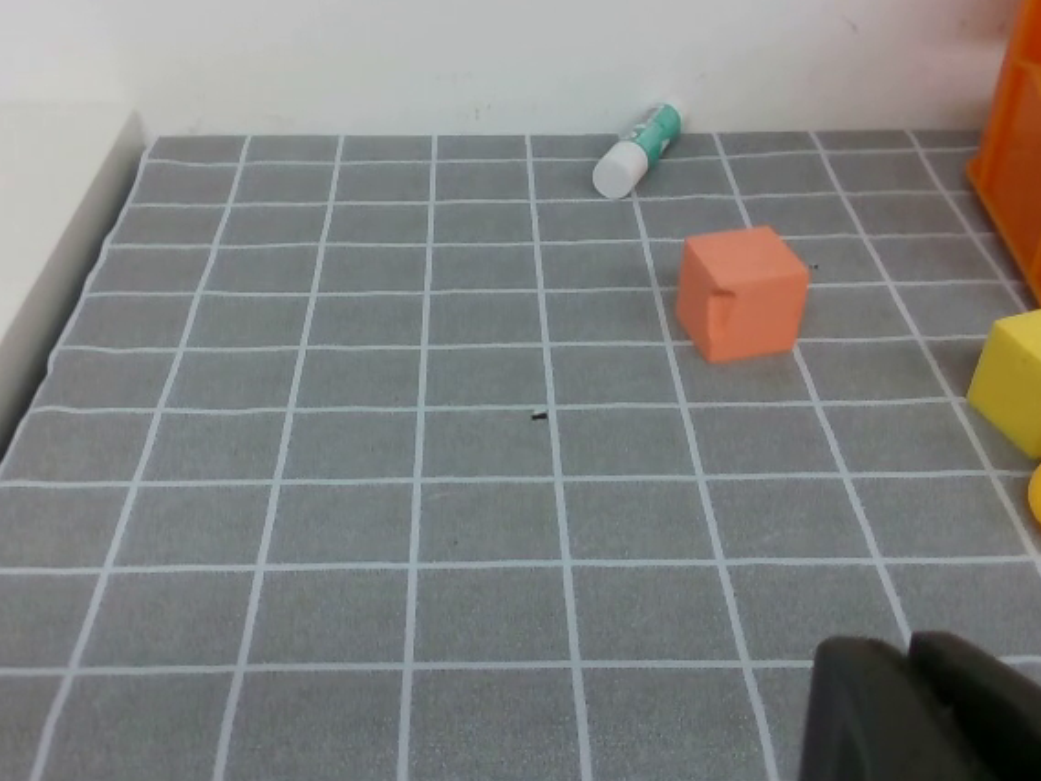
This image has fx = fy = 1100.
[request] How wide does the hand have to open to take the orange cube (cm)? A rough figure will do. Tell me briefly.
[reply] Approximately 5 centimetres.
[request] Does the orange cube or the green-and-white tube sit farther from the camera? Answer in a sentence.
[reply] I'd go with the green-and-white tube.
